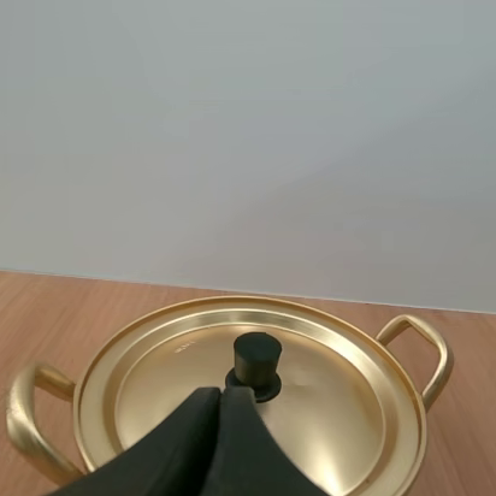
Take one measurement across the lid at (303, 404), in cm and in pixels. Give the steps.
Physical size ≈ 16.4 cm
Edge pixels: (89, 367), (423, 425)
Apparent size = sqrt((423 - 89)^2 + (425 - 367)^2) = 339 px
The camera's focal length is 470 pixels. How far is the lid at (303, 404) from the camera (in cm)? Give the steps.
Depth = focal length * physical size / apparent size = 470 * 16.4 / 339 = 22.7 cm
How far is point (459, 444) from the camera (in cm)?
30.6
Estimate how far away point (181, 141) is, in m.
0.369
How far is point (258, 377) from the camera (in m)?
0.215
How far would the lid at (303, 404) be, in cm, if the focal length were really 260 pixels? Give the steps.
Depth = focal length * physical size / apparent size = 260 * 16.4 / 339 = 12.6 cm
